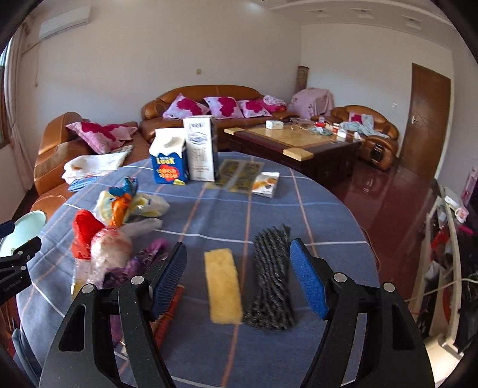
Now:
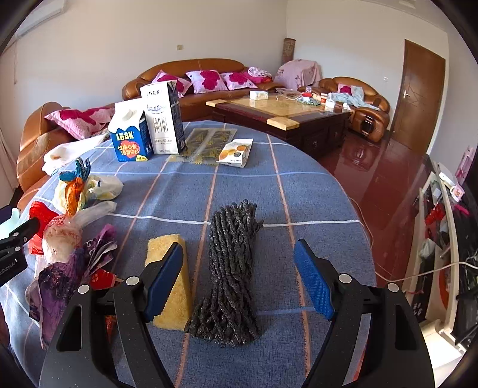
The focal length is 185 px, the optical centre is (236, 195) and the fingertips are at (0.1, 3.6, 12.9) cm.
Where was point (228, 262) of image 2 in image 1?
[272, 269]
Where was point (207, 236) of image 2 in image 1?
[249, 252]
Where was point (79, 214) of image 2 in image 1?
[127, 227]
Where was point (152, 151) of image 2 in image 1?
[188, 177]
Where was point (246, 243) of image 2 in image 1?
[286, 255]
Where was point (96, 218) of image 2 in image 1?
[143, 232]
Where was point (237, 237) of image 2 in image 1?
[279, 251]
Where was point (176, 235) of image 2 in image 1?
[229, 249]
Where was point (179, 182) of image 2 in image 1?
[218, 207]
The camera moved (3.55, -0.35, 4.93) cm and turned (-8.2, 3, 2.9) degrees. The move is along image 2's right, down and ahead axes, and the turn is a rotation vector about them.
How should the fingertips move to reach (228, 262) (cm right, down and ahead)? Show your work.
In image 1: (272, 269)
Lens distortion: too large to triangulate
Estimated depth ≈ 12.9 cm
Right of the camera ≈ -0.6 cm
Down from the camera ≈ 4.9 cm
Offset = (right, down, depth) - fingertips = (-0.6, 4.9, 12.9) - (0.1, 3.6, 12.9) = (-0.7, 1.3, 0.0) cm
Between the fingers? maybe
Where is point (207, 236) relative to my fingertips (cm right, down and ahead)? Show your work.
In image 1: (249, 252)
Lens distortion: small
Without the rotation = (249, 252) rotated by (8.2, -3, -2.9) degrees = (241, 223)
Disparity in x = 241 - 207 = 34 px
Pixels from centre = 241 - 236 = 5 px
Depth = (focal length · move right - pixels from centre · move ahead) / disparity = (185 · 3.55 - 5 · 4.93) / 34 = (656.75 - 24.65) / 34 = 632.1 / 34 = 18.6 cm
Right of the camera = (x - centre x) · depth / focal length = (207 - 236) · 18.6 / 185 = -2.9 cm
Down from the camera = (y - centre y) · depth / focal length = (236 - 195) · 18.6 / 185 = 4.1 cm
Offset = (right, down, depth) - fingertips = (-2.9, 4.1, 18.6) - (0.1, 3.6, 12.9) = (-3.0, 0.5, 5.7) cm
Between the fingers? no
